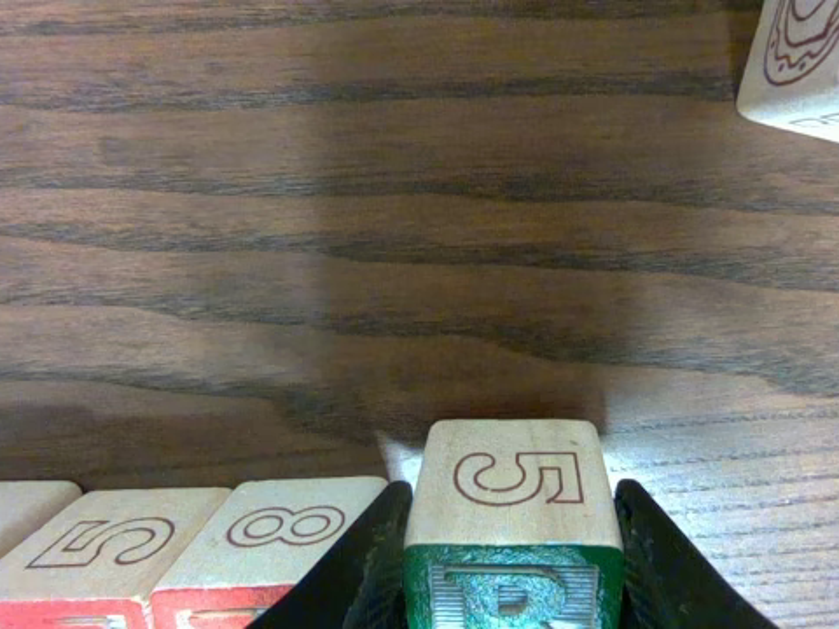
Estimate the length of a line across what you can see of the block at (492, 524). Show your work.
Real size ≈ 2.9 cm
Edge pixels: (408, 524), (616, 524)
Size in the image = 616 - 408 = 208 px
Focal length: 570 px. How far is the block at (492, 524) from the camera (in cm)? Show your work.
Distance = focal length · real size / size in the image = 570 · 2.9 / 208 = 7.9 cm
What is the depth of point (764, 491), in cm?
11.2
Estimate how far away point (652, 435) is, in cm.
10.9
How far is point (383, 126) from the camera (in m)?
0.095
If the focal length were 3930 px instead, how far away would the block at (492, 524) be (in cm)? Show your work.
Distance = focal length · real size / size in the image = 3930 · 2.9 / 208 = 54.8 cm
